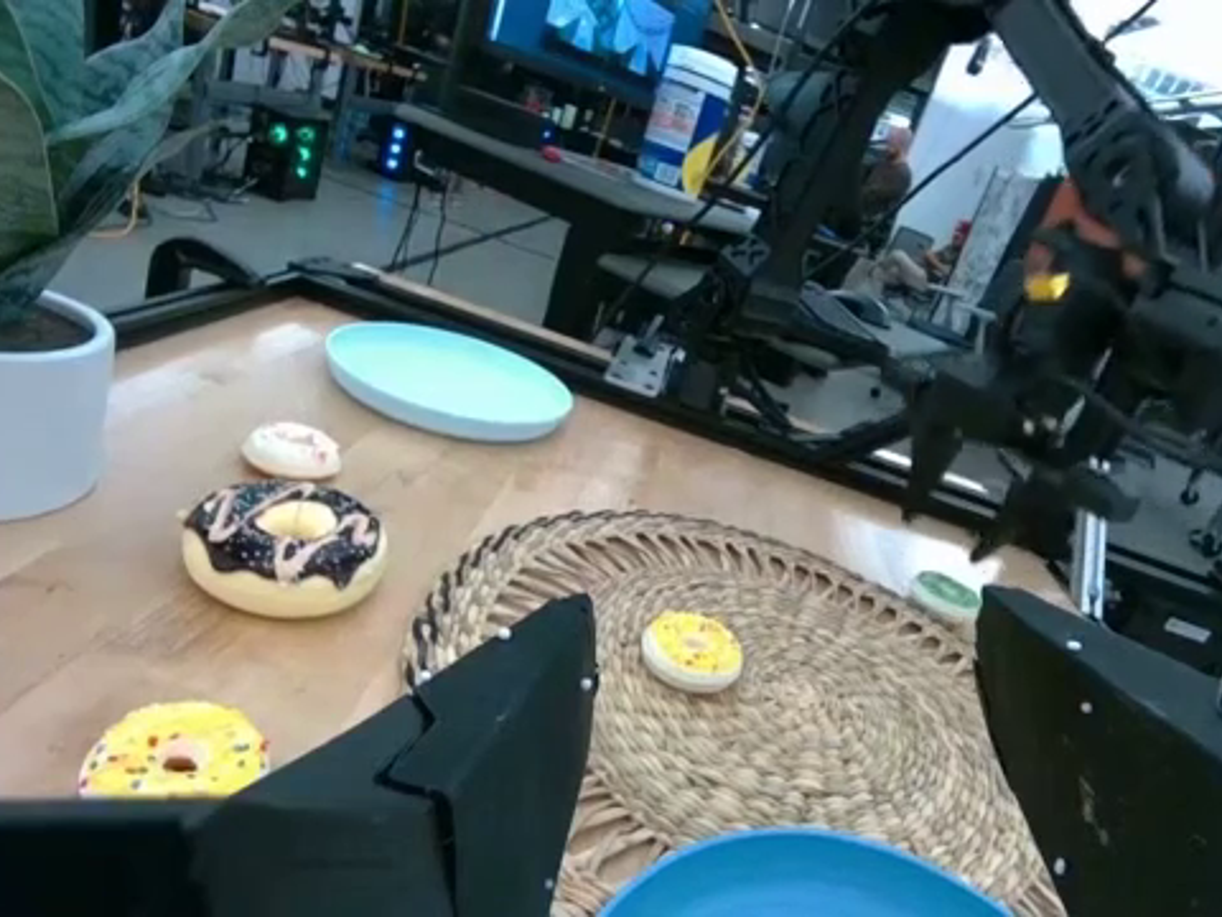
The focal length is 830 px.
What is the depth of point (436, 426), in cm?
56.3
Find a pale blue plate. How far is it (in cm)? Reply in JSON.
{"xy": [439, 380], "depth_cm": 62.3}
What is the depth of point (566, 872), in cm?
28.4
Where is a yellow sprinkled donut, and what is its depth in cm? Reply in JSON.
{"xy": [184, 750], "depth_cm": 25.6}
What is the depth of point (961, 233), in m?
3.673
